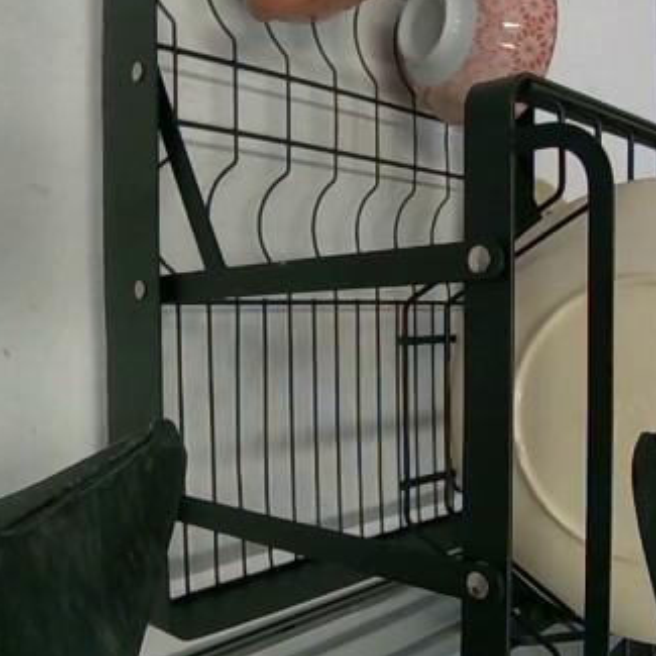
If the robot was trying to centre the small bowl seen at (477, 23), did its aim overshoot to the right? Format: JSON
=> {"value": "no"}
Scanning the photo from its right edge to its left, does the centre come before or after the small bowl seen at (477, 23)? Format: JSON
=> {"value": "after"}
